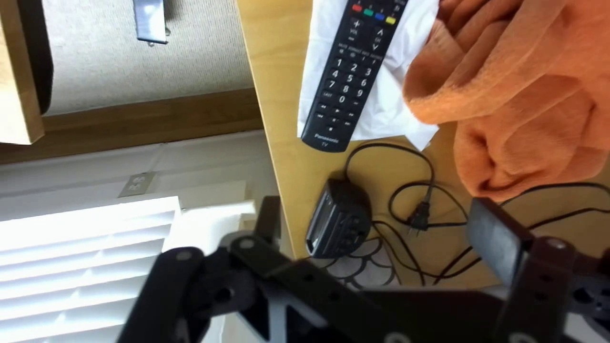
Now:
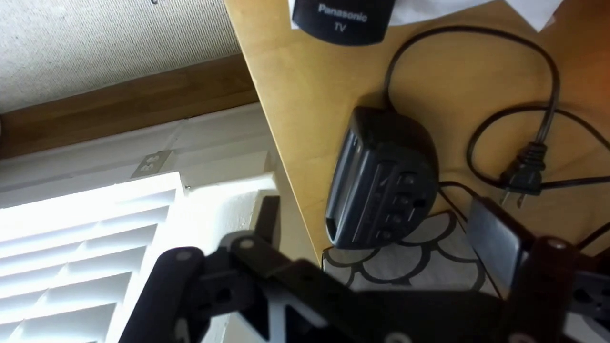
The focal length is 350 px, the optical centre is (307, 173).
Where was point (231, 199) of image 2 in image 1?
[219, 220]
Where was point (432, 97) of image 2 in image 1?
[369, 175]
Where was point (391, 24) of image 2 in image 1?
[350, 141]
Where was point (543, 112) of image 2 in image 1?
[427, 186]
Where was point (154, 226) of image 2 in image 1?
[161, 239]
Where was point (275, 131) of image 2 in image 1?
[281, 188]
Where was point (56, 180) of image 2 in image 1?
[39, 193]
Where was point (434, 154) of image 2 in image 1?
[369, 207]
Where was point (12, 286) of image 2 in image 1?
[41, 285]
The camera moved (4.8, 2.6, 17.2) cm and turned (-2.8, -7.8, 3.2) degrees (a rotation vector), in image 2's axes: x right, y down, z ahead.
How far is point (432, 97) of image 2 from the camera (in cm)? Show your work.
Match in image 1: (369, 175)
Lens distortion: small
Corrected for the turn = (369, 175) rotated by (2.8, 7.8, -3.2) degrees = (419, 153)
Parallax in y = 153 - 97 = 56 px
Pixels from centre = 153 - 173 = -20 px
Depth = (focal length × move down - pixels from centre × move ahead) / parallax = (350 × 2.6 - (-20) × 17.2) / 56 = (910 - (-344)) / 56 = 1254 / 56 = 22.4 cm
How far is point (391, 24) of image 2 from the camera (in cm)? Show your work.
Match in image 1: (350, 141)
Lens distortion: small
Corrected for the turn = (350, 141) rotated by (2.8, 7.8, -3.2) degrees = (397, 119)
Parallax in y = 119 - 24 = 95 px
Pixels from centre = 119 - 173 = -54 px
Depth = (focal length × move down - pixels from centre × move ahead) / parallax = (350 × 2.6 - (-54) × 17.2) / 95 = (910 - (-928.8)) / 95 = 1838.8 / 95 = 19.4 cm
